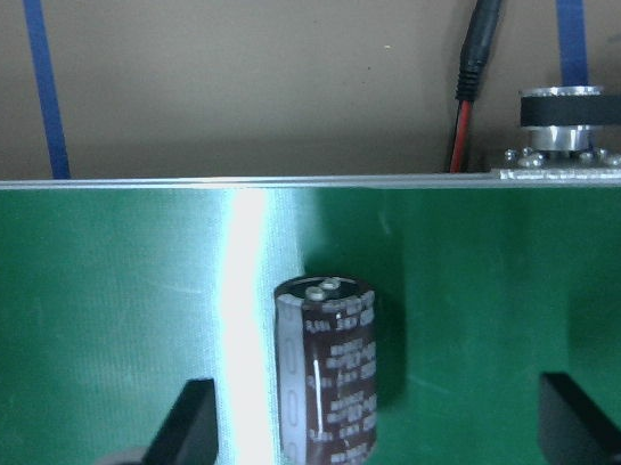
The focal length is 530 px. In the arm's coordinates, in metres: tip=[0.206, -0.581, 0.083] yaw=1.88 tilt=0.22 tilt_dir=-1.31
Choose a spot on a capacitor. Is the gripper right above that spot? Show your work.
Capacitor: at (325, 313)
Going straight down, the gripper lands at: (374, 385)
Gap right in the picture ≈ -0.012 m
Gap up in the picture ≈ 0.025 m
Picture right, in the arm's axes = (cos(yaw), sin(yaw)) = (cos(1.88), sin(1.88)) = (-0.304, 0.953)
Picture up, in the arm's axes = (-sin(yaw), cos(yaw)) = (-0.953, -0.304)
Move = gap right × picture right + gap up × picture up = -0.012 × (-0.304, 0.953) + 0.025 × (-0.953, -0.304) = (-0.020, -0.019) m
New position = tip + move = (0.206, -0.581) + (-0.020, -0.019) = (0.186, -0.600) m
Distance to move = √((-0.020)² + (-0.019)²) = 0.028 m
Lined up (within 0.02 m)? 0.028 ≥ 0.02, so no
